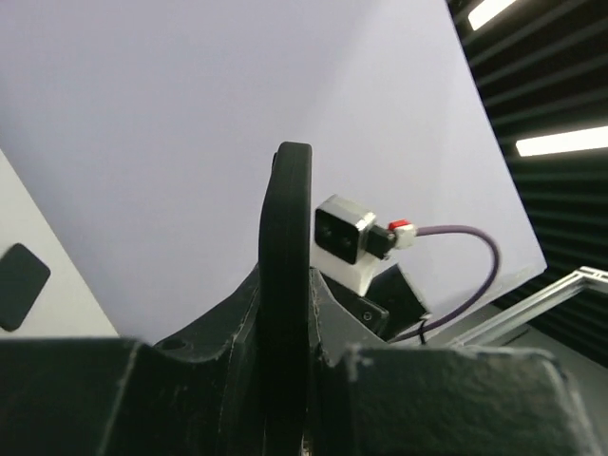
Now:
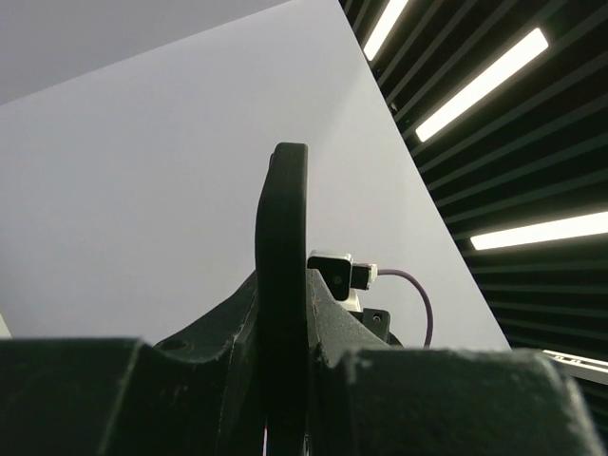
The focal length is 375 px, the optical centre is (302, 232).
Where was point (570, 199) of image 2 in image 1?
out of view
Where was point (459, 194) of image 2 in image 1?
[512, 92]
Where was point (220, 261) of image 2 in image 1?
[252, 171]
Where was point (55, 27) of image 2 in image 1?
out of view
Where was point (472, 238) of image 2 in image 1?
[520, 143]
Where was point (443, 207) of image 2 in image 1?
[491, 107]
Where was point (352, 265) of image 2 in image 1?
moved
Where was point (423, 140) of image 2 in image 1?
[477, 27]
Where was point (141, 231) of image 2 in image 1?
[170, 139]
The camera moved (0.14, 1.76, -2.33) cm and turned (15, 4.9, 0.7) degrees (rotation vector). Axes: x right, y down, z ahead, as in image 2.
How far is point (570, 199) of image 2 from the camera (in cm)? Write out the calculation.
Same point in image 1: out of view, so can't triangulate
Estimated depth ≈ 192.1 cm
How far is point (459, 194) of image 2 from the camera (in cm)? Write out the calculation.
Same point in image 1: (512, 92)
Lens distortion: small
With the camera's turn undone = (512, 92) rotated by (-15, -4.9, -0.7) degrees = (460, 197)
Parallax in y = 197 - 194 = 3 px, too small to triangulate
Estimated depth ≈ 264.7 cm
